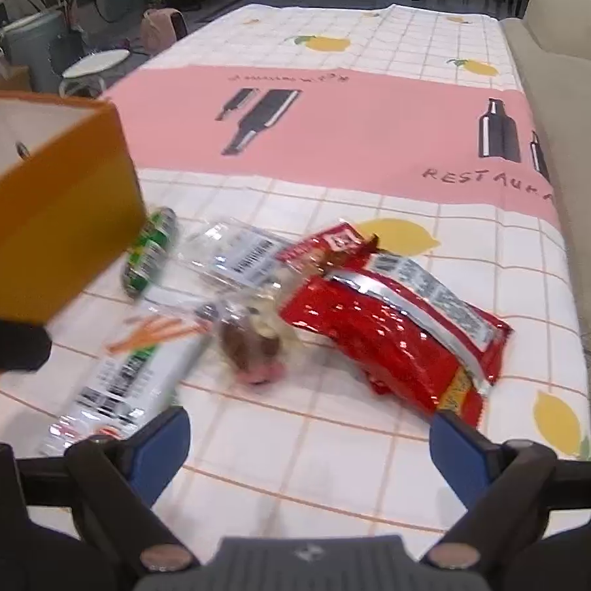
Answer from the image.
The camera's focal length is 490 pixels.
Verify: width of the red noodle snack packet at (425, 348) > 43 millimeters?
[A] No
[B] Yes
[B]
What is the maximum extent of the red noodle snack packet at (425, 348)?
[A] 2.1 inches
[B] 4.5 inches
[B]
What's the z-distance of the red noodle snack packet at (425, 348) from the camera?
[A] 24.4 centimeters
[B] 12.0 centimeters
[A]
